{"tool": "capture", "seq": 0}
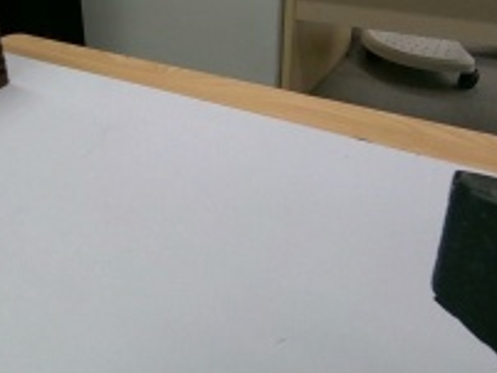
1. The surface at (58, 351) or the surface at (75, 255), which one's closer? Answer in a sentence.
From the camera's viewpoint, the closer of the surface at (75, 255) and the surface at (58, 351) is the surface at (58, 351).
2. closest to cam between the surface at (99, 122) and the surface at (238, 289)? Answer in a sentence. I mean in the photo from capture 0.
Measured from the camera, the closer of the surface at (99, 122) and the surface at (238, 289) is the surface at (238, 289).
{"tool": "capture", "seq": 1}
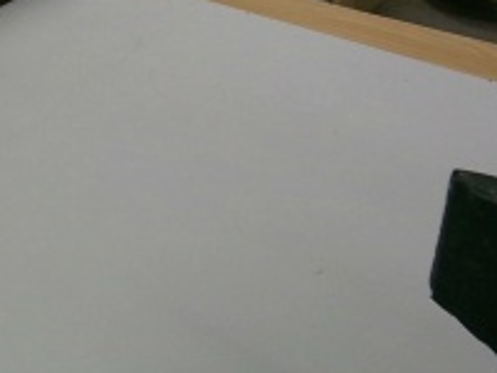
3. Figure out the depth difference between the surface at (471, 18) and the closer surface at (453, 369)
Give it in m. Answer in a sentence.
The depth gap between the surface at (453, 369) and the farther surface at (471, 18) is 1.507 m.
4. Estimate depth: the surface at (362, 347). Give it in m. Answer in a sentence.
The distance between the lens and the surface at (362, 347) is 0.249 m.
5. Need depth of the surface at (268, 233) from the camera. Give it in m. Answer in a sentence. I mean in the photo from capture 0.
The photo places the surface at (268, 233) at a depth of 0.373 m.
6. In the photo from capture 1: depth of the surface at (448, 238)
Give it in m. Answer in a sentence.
The scene depth at the surface at (448, 238) is 0.097 m.
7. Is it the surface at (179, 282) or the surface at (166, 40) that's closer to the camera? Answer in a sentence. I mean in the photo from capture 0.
Of the surface at (179, 282) and the surface at (166, 40), the lower depth value goes to the surface at (179, 282).
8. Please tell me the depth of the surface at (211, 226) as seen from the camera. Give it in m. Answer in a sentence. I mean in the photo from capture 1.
The surface at (211, 226) has a depth from the camera of 0.295 m.
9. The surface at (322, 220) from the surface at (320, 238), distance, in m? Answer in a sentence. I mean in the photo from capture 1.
The direct distance between the surface at (322, 220) and the surface at (320, 238) works out to 0.013 m.
